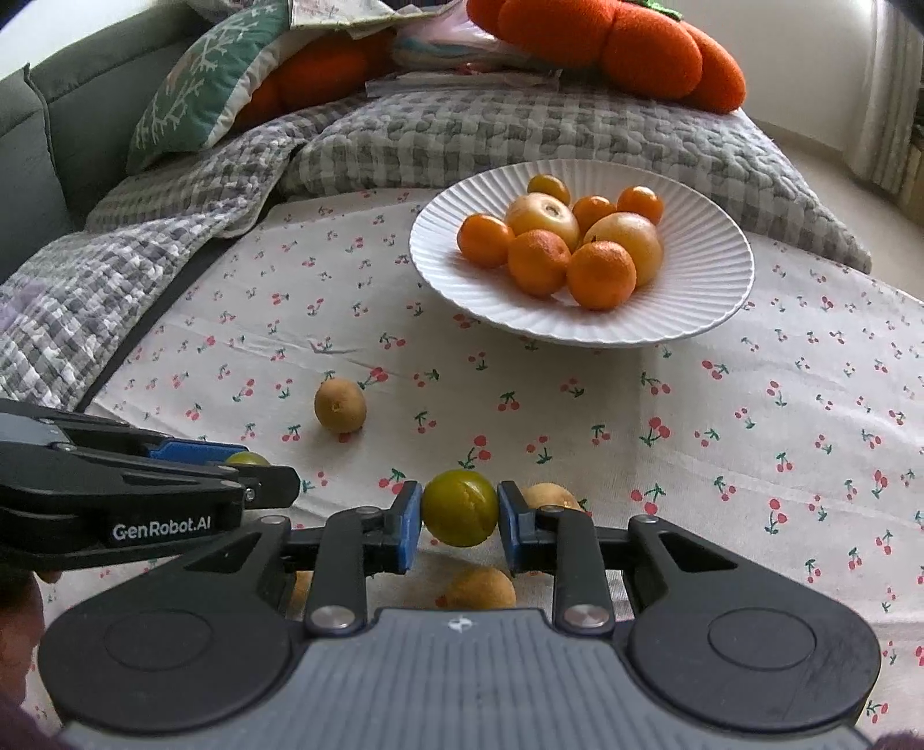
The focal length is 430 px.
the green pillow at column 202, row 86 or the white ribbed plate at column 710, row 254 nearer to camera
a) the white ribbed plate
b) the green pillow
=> a)
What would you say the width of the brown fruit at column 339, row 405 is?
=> 27 mm
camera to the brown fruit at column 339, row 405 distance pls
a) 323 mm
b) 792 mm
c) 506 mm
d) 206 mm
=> d)
